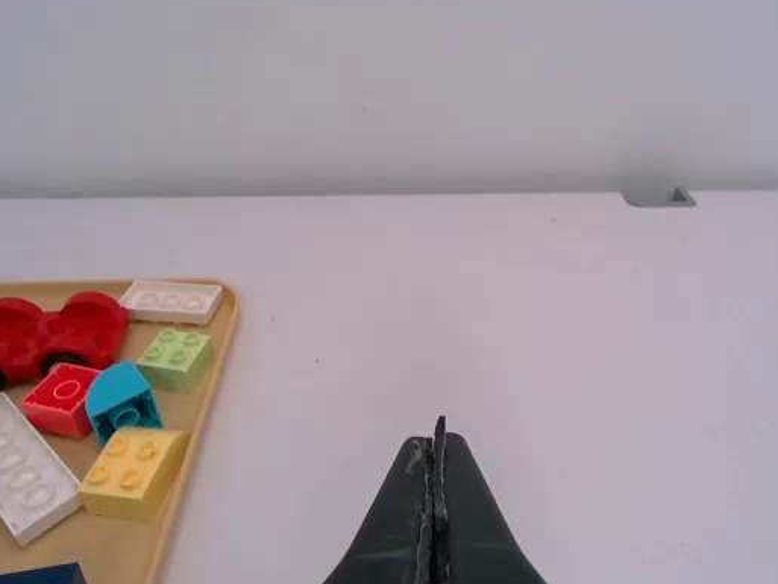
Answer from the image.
(1) Operator check: the white block at pixel (25, 480) left or right of TCP?
Solution: Left.
(2) Please state the horizontal and vertical adjustment that aligns the gripper's axis with the yellow block at pixel (126, 484). In centimeters, please.
Solution: Left: 13.9 cm / down: 14.5 cm.
(3) What's the forward offset of the pale green block at pixel (176, 361) from the fingertips along the tool axis (centimeters)?
Solution: 21.3 cm.
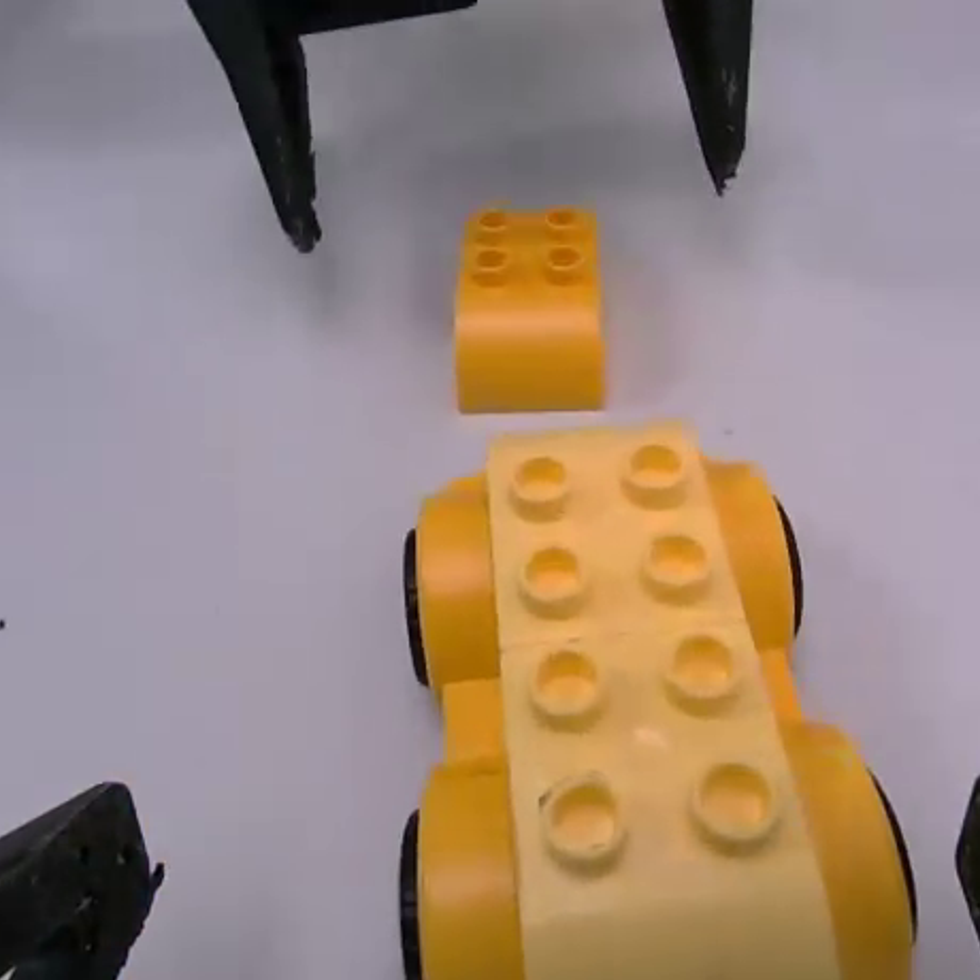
(4) Please state the horizontal and vertical adjustment that aligns the gripper's axis with the block at pixel (529, 292). In centimeters, please.
Solution: Left: 0.5 cm / up: 3.8 cm.
(5) What's the forward offset of the block at pixel (529, 292) from the fingertips along the tool axis (centimeters)?
Solution: 11.4 cm.
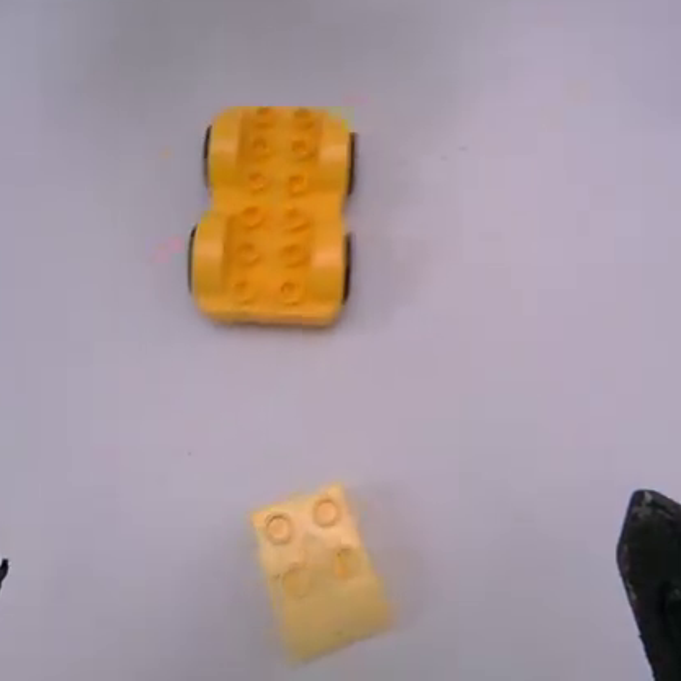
(6) Please state the horizontal and vertical adjustment that aligns the gripper's axis with the studded yellow block at pixel (329, 600). In centimeters, please.
Solution: Right: 0.7 cm / down: 9.6 cm.
(7) What's the forward offset of the studded yellow block at pixel (329, 600) from the fingertips along the tool axis (centimeters)?
Solution: 6.5 cm.
